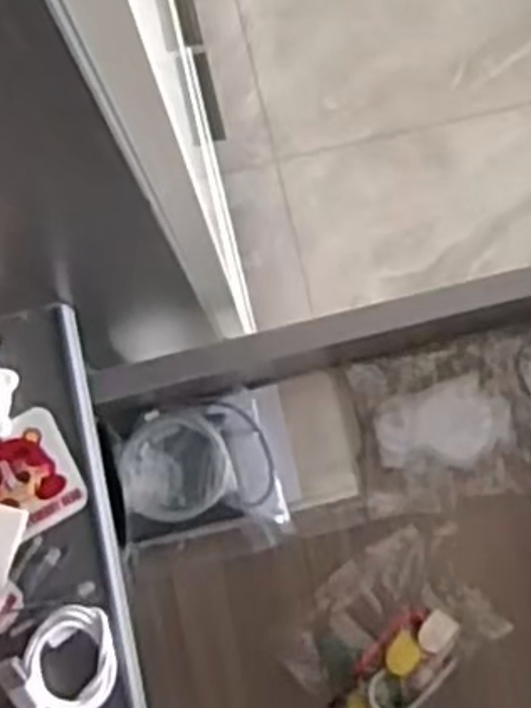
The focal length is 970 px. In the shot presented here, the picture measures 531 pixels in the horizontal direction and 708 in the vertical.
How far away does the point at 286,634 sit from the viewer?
1.971 ft

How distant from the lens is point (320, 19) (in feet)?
4.153

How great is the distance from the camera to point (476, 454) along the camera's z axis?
590mm

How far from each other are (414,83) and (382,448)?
780 mm

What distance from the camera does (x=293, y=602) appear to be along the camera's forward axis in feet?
1.981

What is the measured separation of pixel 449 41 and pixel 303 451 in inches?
32.68

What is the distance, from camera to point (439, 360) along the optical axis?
611 mm

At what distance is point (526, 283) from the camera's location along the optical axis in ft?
1.785

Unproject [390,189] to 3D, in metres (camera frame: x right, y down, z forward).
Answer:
(0.161, -0.213, 1.228)

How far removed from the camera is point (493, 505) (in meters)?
0.611

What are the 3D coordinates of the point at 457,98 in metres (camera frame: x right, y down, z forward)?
(0.253, -0.336, 1.240)

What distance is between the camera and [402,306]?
541mm

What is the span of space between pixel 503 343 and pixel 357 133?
695 mm

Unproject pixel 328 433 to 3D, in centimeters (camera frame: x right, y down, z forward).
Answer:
(3.9, 4.7, 61.2)

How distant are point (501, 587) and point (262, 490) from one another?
0.516 feet

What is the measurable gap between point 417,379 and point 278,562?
14.1cm

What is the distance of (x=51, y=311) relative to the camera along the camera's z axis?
1.640ft

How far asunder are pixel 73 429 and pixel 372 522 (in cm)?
20.4
